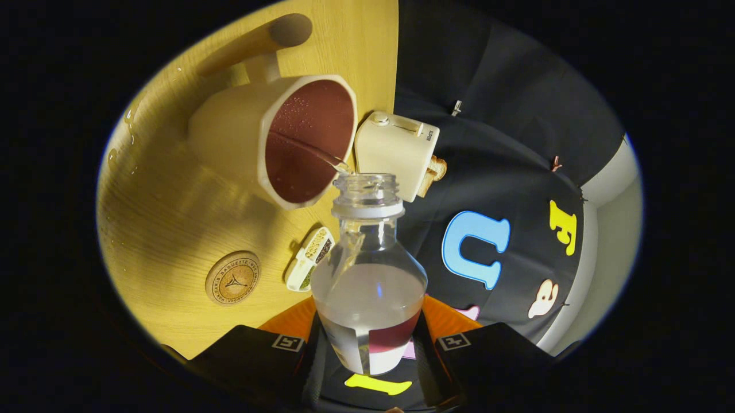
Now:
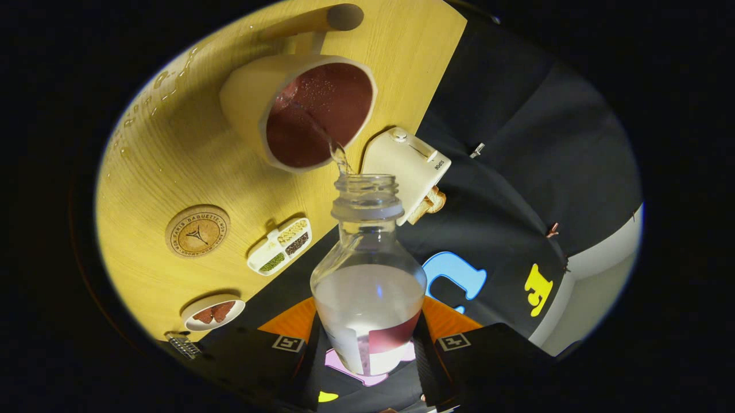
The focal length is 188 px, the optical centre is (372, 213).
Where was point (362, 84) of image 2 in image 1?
[337, 92]
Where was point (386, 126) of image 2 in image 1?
[365, 114]
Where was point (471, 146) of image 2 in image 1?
[449, 106]
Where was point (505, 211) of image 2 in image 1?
[504, 158]
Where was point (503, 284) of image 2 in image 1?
[529, 228]
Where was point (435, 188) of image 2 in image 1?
[433, 157]
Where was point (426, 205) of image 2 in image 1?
[430, 176]
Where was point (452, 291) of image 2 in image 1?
[482, 249]
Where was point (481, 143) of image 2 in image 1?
[457, 101]
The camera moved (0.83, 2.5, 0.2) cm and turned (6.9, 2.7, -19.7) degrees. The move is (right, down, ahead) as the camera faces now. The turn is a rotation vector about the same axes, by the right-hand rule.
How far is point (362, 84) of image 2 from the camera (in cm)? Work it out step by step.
In image 1: (337, 92)
Lens distortion: too large to triangulate
Depth: about 8.9 cm
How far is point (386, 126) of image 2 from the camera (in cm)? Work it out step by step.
In image 1: (365, 114)
Lens distortion: too large to triangulate
Depth: about 38.2 cm
